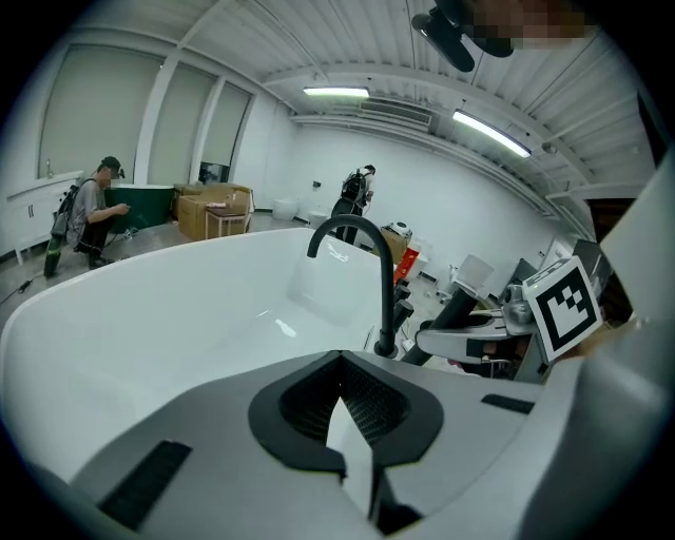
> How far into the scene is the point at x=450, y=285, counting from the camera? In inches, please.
About 93.4 inches from the camera.
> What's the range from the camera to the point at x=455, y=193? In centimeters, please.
Depth: 252.4 centimeters.
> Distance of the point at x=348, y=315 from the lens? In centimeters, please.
The camera is 101.7 centimeters from the point at x=348, y=315.
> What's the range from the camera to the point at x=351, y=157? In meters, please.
About 3.073 meters.
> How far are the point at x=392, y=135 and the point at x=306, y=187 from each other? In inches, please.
~90.8 inches
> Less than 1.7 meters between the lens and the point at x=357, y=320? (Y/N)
Y
